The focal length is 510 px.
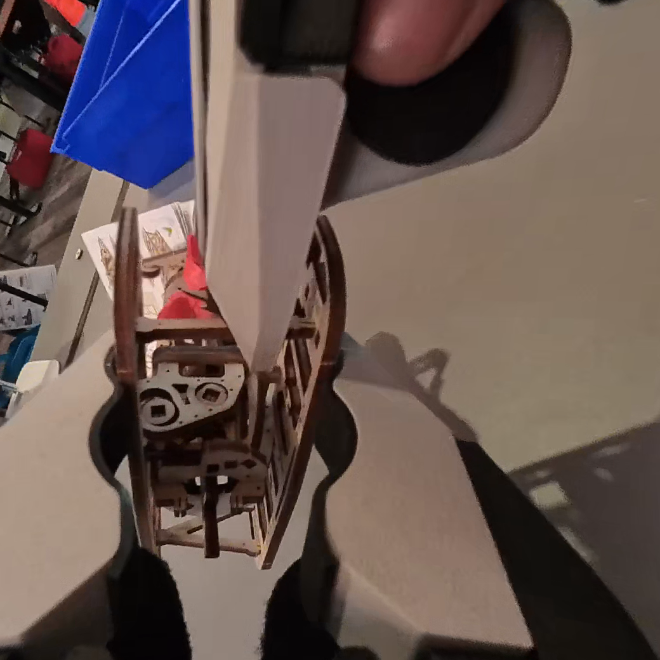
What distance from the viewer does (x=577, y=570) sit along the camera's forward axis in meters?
0.076

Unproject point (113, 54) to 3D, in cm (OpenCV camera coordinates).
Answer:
(-24.1, -29.0, 54.5)

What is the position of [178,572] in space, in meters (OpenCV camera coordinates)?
(-0.095, 0.149, 0.284)

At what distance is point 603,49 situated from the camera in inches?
9.57

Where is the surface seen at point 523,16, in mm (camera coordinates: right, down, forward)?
(26, -46, 90)

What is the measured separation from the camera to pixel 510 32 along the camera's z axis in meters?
0.090

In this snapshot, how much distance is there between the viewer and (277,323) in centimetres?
10.4

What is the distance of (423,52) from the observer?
0.257ft

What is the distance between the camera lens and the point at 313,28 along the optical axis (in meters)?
0.069

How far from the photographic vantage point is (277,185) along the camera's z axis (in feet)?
0.268

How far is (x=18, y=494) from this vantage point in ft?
0.232

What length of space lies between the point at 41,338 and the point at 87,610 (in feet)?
2.274

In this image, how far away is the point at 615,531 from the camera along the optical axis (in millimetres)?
170

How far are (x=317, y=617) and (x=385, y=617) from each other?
0.62 inches
